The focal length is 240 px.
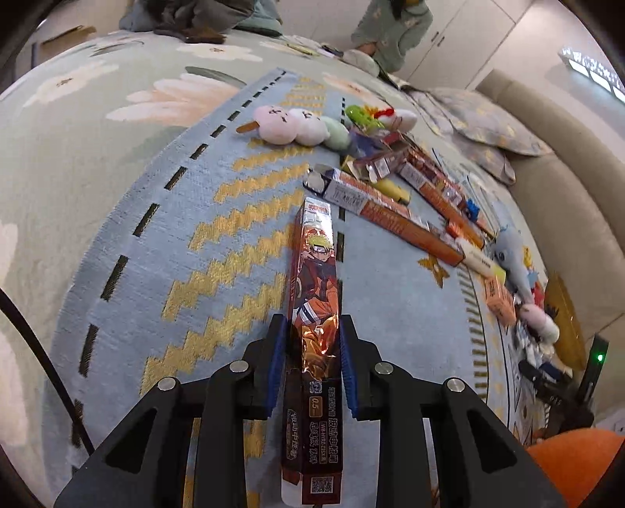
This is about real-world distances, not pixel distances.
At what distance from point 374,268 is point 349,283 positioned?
0.03 meters

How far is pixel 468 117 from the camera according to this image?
24.94 inches

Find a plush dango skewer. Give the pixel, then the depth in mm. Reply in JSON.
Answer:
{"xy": [301, 125], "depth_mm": 201}

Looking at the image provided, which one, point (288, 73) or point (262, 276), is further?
point (288, 73)

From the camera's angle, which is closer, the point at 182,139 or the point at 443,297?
the point at 182,139

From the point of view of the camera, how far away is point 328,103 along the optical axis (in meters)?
0.33

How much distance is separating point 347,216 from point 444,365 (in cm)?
14.0

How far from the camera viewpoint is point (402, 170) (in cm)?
26.9

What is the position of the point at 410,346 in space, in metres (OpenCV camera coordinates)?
(0.068, 0.058, 0.146)

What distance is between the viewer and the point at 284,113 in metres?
0.19

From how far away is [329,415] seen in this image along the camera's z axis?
0.280 feet

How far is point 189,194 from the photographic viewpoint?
13.8cm

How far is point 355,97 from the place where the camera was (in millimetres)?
427

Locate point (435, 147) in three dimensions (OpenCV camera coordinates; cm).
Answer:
(29.9, -27.0, 47.4)

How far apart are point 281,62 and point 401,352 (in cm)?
59.3

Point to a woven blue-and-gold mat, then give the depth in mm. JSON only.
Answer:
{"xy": [187, 219], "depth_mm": 129}

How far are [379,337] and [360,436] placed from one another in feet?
0.20

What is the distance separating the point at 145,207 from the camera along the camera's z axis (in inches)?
4.68

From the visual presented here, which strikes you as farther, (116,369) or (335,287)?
(335,287)
